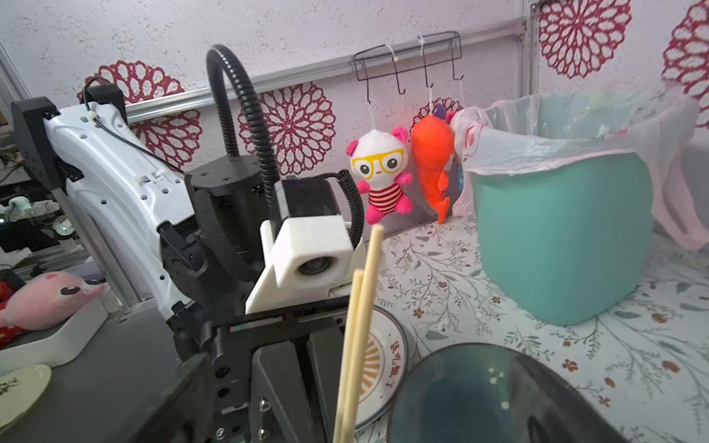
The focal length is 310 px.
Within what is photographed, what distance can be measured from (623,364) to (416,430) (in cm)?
26.5

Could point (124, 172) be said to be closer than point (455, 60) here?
Yes

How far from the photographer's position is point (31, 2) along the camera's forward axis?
0.497 meters

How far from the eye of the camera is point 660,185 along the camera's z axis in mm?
325

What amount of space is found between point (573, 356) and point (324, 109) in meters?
0.590

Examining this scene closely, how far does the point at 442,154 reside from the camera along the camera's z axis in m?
0.663

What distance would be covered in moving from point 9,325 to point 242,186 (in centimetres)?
67.0

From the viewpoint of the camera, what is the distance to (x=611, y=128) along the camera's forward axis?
0.424 metres

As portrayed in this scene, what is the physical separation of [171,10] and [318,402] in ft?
2.166

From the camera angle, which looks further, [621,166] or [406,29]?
[406,29]

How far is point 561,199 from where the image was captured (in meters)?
0.340

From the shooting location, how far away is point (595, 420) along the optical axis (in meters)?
0.065

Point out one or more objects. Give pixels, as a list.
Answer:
- sticks (356, 334)

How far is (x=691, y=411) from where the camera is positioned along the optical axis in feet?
1.070

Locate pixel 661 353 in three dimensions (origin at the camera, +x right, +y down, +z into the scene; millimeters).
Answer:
(377, 149, 378)

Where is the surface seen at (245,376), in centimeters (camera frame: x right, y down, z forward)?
(-6.0, 7.9, 17.8)

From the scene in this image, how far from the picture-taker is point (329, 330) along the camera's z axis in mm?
194

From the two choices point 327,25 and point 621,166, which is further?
point 327,25
